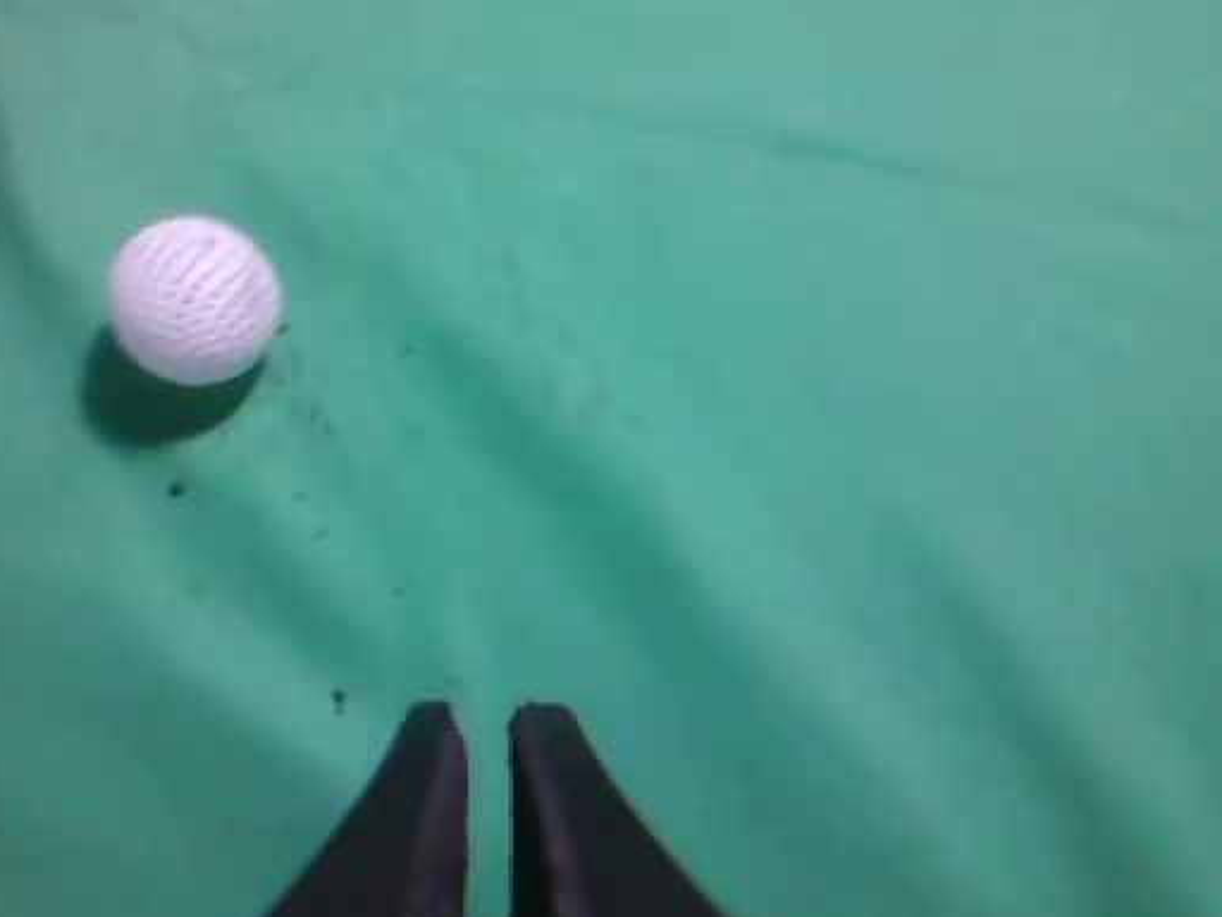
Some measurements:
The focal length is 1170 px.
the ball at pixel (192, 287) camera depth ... 26.8 centimetres
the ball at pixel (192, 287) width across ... 3.9 centimetres
